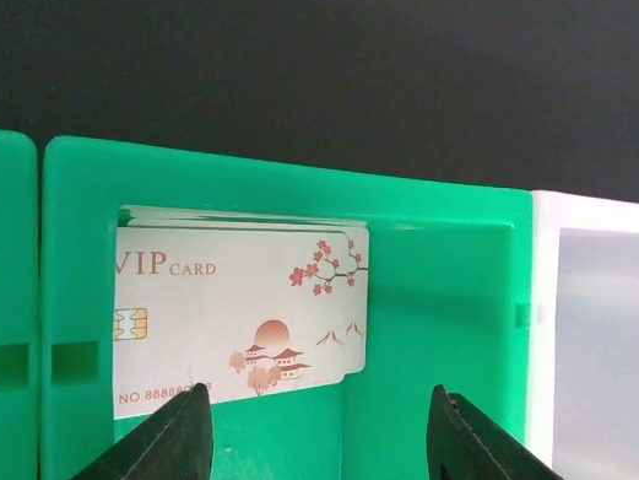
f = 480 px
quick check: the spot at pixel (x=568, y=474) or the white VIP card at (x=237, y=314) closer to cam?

the white VIP card at (x=237, y=314)

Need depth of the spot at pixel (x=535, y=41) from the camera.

about 262 millimeters

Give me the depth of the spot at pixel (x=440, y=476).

about 87 millimeters

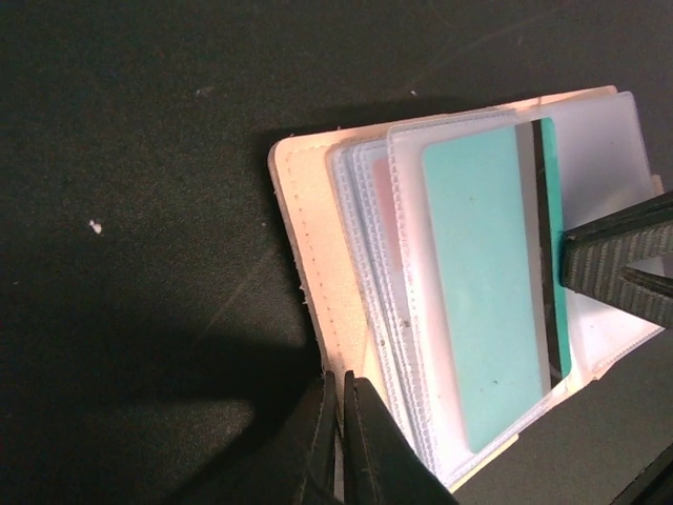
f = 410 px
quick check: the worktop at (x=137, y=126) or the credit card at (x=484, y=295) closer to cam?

the worktop

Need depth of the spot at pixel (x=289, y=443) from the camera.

about 63 millimeters

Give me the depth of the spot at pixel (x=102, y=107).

about 79 millimeters

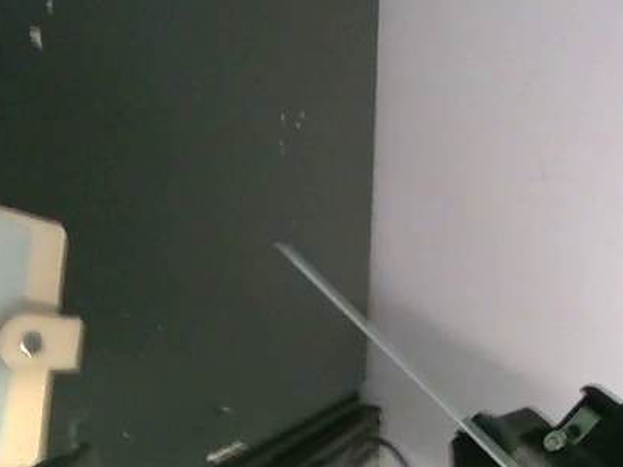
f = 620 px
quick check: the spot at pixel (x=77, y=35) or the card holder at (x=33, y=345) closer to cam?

the card holder at (x=33, y=345)

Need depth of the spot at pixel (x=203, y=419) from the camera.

about 394 millimeters

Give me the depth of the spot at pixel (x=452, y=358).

about 753 millimeters

